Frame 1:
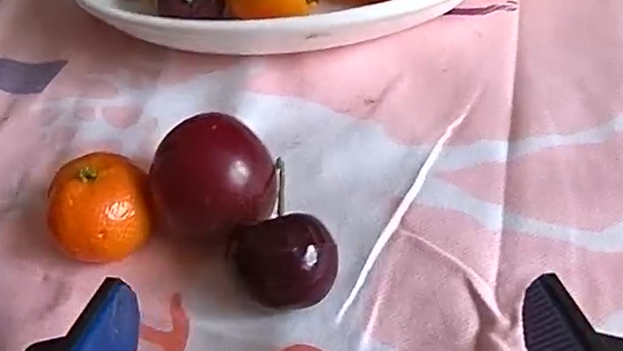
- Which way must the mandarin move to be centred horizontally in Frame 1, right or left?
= right
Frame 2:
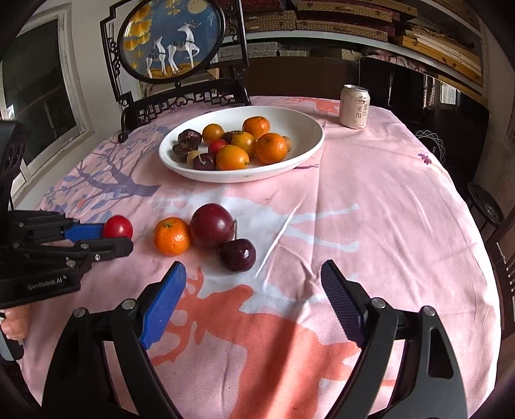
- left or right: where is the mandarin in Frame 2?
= left
